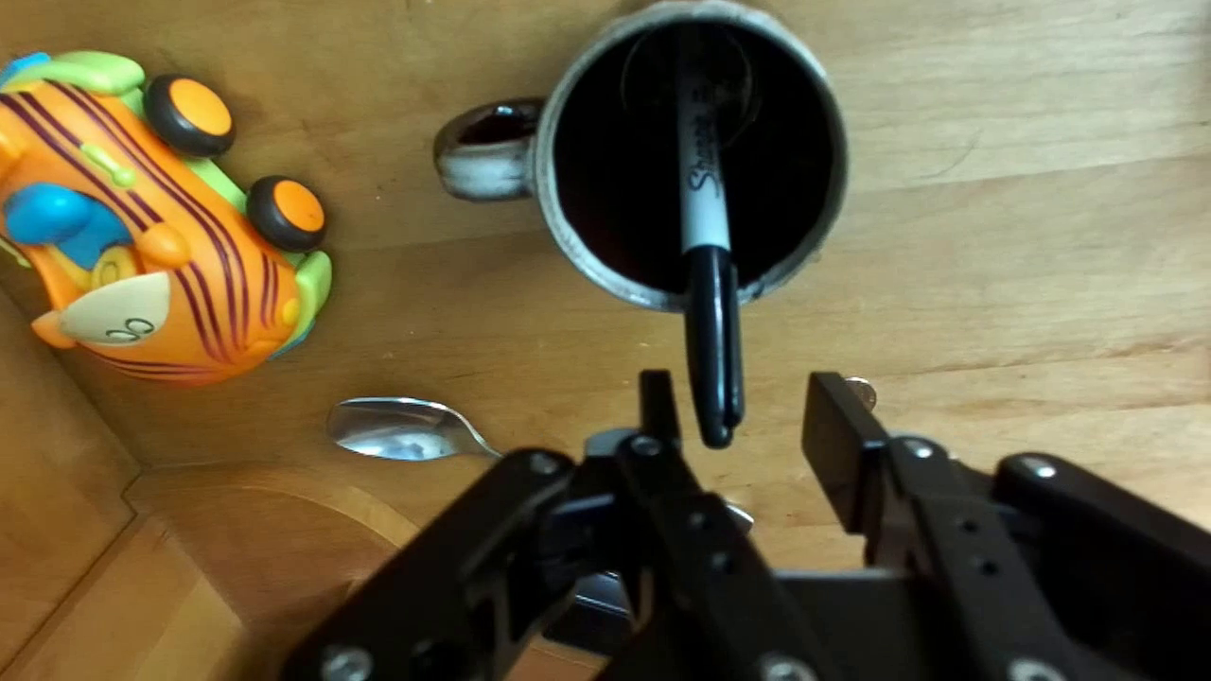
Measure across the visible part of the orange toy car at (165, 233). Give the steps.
Actual size ~ 10.5 cm
Edges: (165, 77), (165, 379)
Size in pixels = 379 - 77 = 302 px
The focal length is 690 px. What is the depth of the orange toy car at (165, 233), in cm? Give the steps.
Distance = focal length * actual size / size in pixels = 690 * 10.5 / 302 = 24.0 cm
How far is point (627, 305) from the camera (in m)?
0.286
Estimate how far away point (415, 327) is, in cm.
30.0
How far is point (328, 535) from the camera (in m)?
0.358
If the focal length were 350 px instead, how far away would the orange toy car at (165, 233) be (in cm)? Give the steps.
Distance = focal length * actual size / size in pixels = 350 * 10.5 / 302 = 12.2 cm
